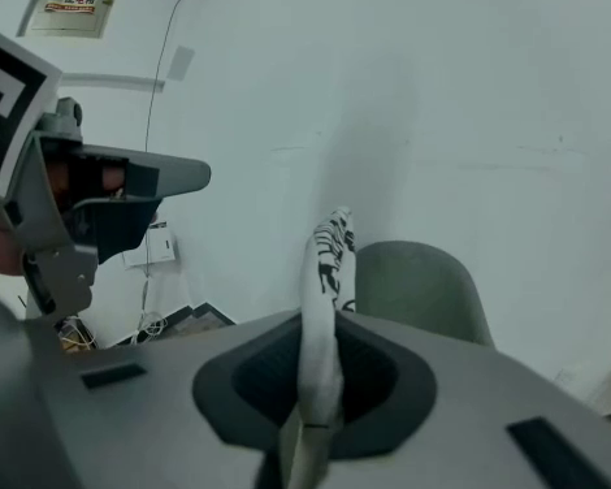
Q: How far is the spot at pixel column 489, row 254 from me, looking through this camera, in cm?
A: Depth: 35.2 centimeters.
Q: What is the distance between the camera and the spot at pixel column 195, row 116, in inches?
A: About 31.5 inches.
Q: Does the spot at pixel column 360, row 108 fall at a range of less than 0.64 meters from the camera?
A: Yes
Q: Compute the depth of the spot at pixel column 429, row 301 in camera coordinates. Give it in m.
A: Somewhere near 0.375 meters.
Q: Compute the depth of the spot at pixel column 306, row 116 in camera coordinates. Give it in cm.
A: 49.5 centimeters from the camera.
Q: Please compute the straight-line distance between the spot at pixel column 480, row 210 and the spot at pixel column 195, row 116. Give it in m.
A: Roughly 1.204 meters.
